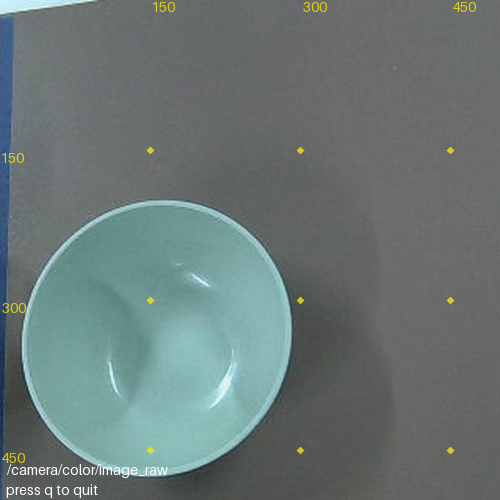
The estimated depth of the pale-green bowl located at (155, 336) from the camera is 403 millimetres.
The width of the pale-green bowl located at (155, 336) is 135 millimetres.
